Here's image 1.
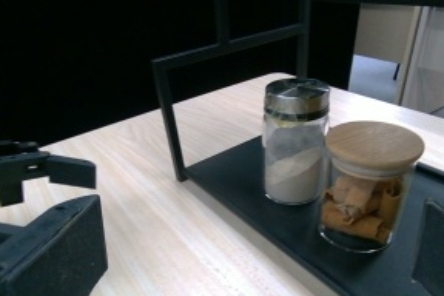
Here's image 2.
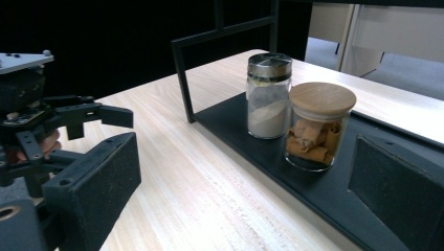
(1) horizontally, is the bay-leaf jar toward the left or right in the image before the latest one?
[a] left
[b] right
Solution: [b] right
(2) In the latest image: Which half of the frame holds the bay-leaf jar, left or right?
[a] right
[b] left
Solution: [a] right
